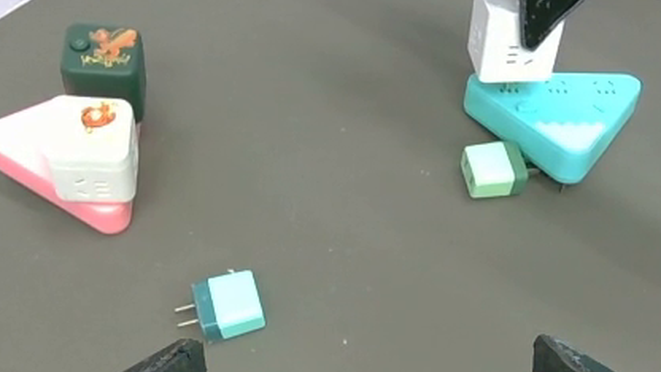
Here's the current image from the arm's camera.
Prompt: The cube at 493,167 less wide than 4.9 in?
Response: yes

Prompt: Looking at this photo, what's the depth of the cube at 493,167?
Response: 19.8 in

Prompt: the depth at the teal plug at 224,304?
Response: 17.4 in

Prompt: Kindly provide the distance between the cube at 493,167 and the teal plug at 224,304.
Response: 9.4 in

